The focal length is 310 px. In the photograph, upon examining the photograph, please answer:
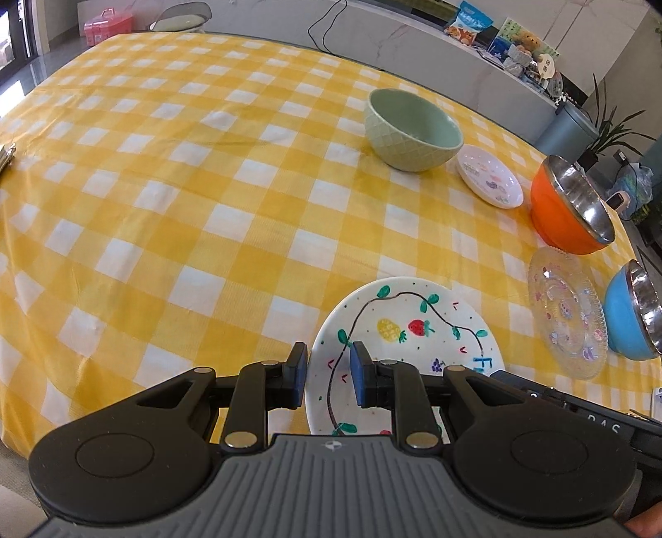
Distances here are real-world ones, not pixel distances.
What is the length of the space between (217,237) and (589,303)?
409 mm

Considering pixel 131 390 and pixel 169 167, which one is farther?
pixel 169 167

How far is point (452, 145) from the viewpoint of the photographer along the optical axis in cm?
26.8

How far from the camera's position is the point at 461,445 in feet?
0.179

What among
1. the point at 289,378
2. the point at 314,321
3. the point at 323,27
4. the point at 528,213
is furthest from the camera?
the point at 323,27

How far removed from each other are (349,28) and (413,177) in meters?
1.450

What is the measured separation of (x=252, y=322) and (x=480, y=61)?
170.2cm

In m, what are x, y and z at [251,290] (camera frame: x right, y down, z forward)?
(-0.051, 0.009, 0.195)

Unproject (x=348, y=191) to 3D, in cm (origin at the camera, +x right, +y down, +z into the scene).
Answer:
(1.5, -7.3, 25.7)

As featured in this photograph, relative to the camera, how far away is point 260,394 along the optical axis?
3.12 inches

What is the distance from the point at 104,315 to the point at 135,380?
49 mm

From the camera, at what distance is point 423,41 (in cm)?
116.3

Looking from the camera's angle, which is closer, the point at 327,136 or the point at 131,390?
the point at 131,390

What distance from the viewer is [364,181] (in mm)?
268

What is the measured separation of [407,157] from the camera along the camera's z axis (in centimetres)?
25.5

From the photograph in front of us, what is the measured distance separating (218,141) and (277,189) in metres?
0.082

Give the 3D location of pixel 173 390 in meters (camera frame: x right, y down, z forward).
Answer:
(-0.048, 0.035, 0.080)

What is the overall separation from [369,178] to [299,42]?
1547mm

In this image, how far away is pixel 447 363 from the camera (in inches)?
7.39

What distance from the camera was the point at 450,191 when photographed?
0.296m

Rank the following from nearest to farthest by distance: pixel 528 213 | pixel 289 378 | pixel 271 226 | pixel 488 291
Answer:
pixel 289 378 → pixel 271 226 → pixel 488 291 → pixel 528 213

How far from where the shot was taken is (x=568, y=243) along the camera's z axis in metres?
0.271

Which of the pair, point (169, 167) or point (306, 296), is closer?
point (306, 296)
